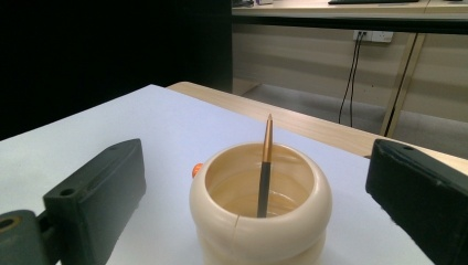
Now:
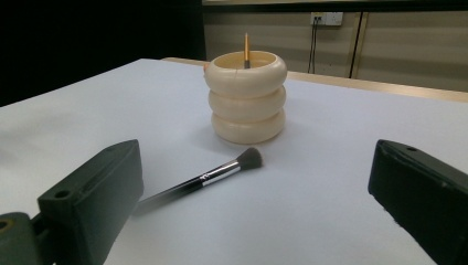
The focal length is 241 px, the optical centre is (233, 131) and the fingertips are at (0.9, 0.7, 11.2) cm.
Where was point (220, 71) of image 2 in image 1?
[211, 206]
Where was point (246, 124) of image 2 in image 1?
out of view
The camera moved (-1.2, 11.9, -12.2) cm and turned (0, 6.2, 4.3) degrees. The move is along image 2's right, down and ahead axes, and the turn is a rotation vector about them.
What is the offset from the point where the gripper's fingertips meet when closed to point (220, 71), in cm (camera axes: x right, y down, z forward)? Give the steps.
In image 1: (211, 206)
Lens distortion: small
Corrected for the turn = (211, 206) rotated by (0, -6.2, -4.3) degrees = (190, 210)
Disparity in y = 210 − 71 = 139 px
Pixels from centre = 210 − 131 = 79 px
Depth = (focal length × move down − pixels from centre × move ahead) / disparity = (241 × 11.9 − 79 × (-12.2)) / 139 = (2867.9 − (-963.8)) / 139 = 3831.7 / 139 = 27.6 cm
Right of the camera = (x − centre x) × depth / focal length = (220 − 233) × 27.6 / 241 = -1.5 cm
Down from the camera = (y − centre y) × depth / focal length = (71 − 131) × 27.6 / 241 = -6.9 cm
From the fingertips = (right, down, depth) − fingertips = (-1.5, -6.9, 27.6) − (0.9, 0.7, 11.2) = (-2.4, -7.6, 16.4) cm
Between the fingers? no
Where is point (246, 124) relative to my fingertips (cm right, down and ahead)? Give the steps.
In image 1: out of view, so can't triangulate
Depth ≈ 29.5 cm
Right of the camera = (x − centre x) × depth / focal length = (246 − 233) × 29.5 / 241 = 1.6 cm
Down from the camera = (y − centre y) × depth / focal length = (124 − 131) × 29.5 / 241 = -0.9 cm
From the fingertips = (right, down, depth) − fingertips = (1.6, -0.9, 29.5) − (0.9, 0.7, 11.2) = (0.7, -1.6, 18.3) cm
Between the fingers? no
